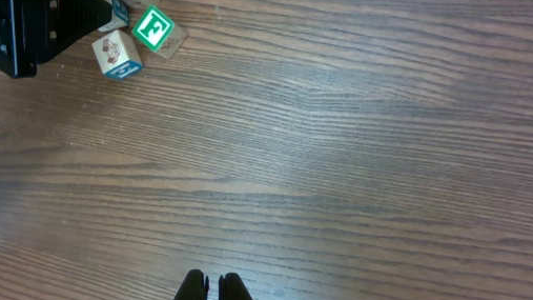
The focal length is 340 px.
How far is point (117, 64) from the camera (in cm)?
30.3
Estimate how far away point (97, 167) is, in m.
0.348
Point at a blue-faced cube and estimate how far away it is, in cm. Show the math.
Pixel: (118, 57)
Edges: (108, 34), (126, 77)
Apparent span = √((126 − 108)² + (77 − 34)²) = 47 px
Real span ≈ 4.1 cm
Depth = focal length × real span / apparent span = 340 × 4.1 / 47 = 29.7 cm
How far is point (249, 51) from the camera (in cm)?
30.5
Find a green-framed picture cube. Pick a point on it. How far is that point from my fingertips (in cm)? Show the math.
Where the fingertips would meet: at (221, 290), depth ≈ 9.5 cm
Green-framed picture cube: at (158, 33), depth ≈ 29.2 cm
Ahead = object depth − fingertip depth = 29.2 − 9.5 = 19.7 cm
Right of the fingertips ≈ -5.4 cm
Down from the fingertips ≈ -14.8 cm
Straight-line distance = √(ahead² + right² + down²) = √(19.7² + (-5.4)² + (-14.8)²) = 25.2 cm
